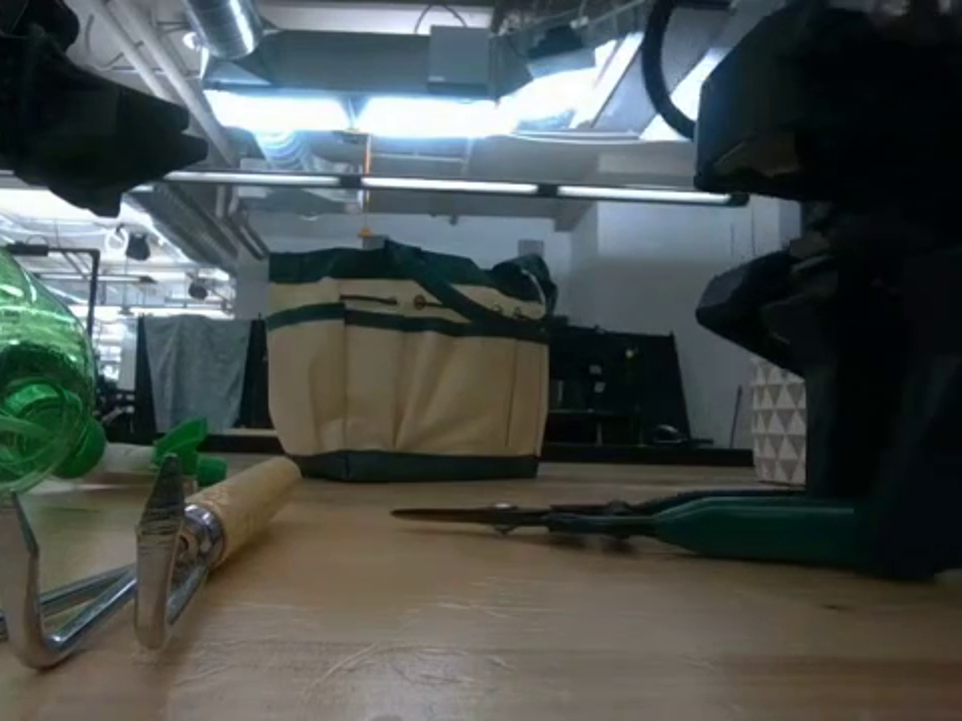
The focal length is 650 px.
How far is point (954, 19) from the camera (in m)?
0.142
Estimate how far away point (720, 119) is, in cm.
18.2
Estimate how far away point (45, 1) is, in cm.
36.8
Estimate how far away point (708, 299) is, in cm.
26.0
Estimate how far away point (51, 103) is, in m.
0.336
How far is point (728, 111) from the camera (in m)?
0.178
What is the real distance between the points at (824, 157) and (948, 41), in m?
0.038
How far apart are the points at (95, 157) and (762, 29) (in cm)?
36.7
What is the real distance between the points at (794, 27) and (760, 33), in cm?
1.1
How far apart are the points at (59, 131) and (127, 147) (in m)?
0.065
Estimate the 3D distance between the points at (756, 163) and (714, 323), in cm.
9.6
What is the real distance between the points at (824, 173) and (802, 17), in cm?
4.7
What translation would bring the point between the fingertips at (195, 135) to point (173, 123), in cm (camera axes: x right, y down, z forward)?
-0.4, 0.2, -2.4
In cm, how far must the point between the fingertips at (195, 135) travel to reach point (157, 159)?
3.5
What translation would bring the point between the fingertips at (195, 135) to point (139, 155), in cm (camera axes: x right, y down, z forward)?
-4.0, 0.6, 1.8
